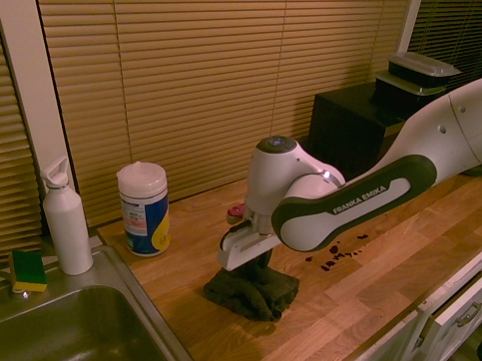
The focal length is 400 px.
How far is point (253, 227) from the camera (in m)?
0.76
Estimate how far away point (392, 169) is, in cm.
54.3
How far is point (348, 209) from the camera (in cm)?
58.2
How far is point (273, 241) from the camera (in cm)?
82.8
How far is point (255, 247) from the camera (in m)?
0.80
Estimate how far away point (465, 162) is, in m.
0.54
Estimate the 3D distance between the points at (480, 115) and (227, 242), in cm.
45.8
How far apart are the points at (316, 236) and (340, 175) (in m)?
0.15
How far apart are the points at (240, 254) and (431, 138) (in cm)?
40.4
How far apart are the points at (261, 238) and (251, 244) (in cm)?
2.6
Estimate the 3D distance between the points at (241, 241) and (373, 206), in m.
0.27
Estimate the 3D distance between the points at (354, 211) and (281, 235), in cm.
12.2
